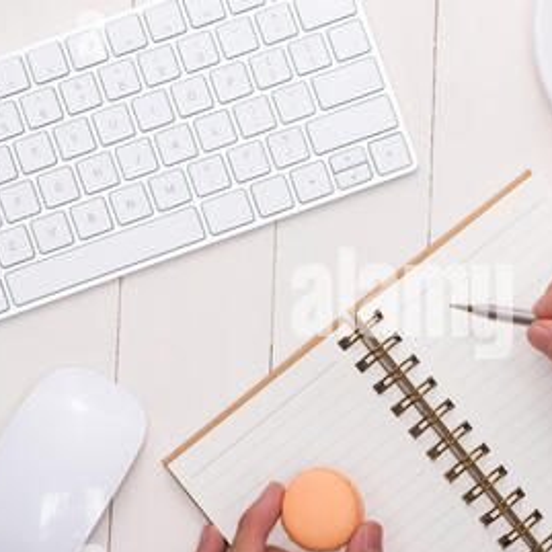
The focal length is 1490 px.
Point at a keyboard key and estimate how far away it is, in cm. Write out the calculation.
Location: (105, 257)
Edges: (11, 290), (200, 222)
Apparent size = √((200 − 11)² + (290 − 222)²) = 201 px
Physical size ≈ 9.3 cm
Depth = focal length × physical size / apparent size = 1490 × 9.3 / 201 = 68.9 cm
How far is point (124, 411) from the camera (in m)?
0.690
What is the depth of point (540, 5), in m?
0.679
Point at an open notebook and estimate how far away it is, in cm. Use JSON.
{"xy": [442, 423], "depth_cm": 69.3}
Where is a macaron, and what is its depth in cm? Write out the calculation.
Location: (321, 509)
Edges: (321, 550), (323, 468)
Apparent size = √((323 − 321)² + (550 − 468)²) = 82 px
Physical size ≈ 3.7 cm
Depth = focal length × physical size / apparent size = 1490 × 3.7 / 82 = 67.2 cm
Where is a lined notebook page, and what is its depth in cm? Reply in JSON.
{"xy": [518, 378], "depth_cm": 69.7}
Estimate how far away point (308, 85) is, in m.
0.685
